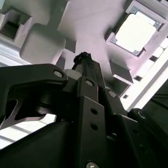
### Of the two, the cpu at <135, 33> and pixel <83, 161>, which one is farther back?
cpu at <135, 33>

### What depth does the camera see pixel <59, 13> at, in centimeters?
20.8

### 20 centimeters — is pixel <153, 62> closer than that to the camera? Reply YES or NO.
NO

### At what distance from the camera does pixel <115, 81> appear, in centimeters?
33.3

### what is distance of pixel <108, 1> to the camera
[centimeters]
27.3

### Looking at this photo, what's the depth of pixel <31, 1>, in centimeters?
27.2

